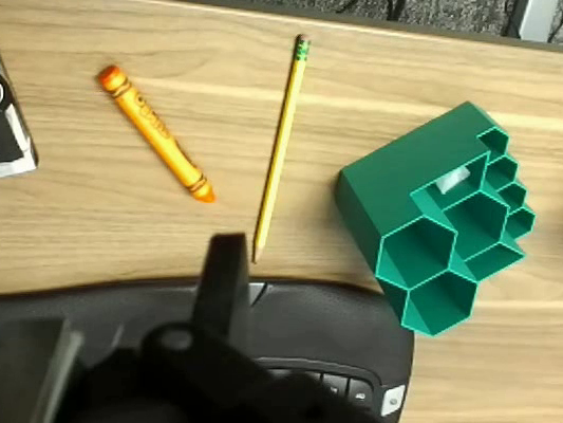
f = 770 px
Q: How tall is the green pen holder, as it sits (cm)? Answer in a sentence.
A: It stands 9.6 cm high.
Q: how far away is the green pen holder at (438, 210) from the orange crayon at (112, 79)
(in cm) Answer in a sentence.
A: It's about 21.2 cm.
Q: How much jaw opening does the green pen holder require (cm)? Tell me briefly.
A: The green pen holder: about 11.5 cm.
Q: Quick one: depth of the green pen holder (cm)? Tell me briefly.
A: 48.1 cm or so.
